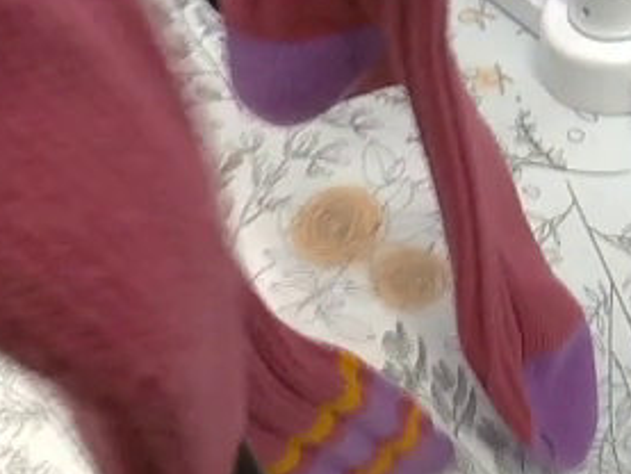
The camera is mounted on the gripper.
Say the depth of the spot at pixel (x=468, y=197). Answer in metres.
Roughly 0.220 metres
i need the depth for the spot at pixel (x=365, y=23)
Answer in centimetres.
Roughly 20.5 centimetres
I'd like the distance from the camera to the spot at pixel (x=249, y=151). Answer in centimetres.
Roughly 40.8 centimetres
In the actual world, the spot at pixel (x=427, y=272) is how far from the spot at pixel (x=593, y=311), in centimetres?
Roughly 6.1 centimetres
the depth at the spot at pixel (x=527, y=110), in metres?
Roughly 0.380 metres
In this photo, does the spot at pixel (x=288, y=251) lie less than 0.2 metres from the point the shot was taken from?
No
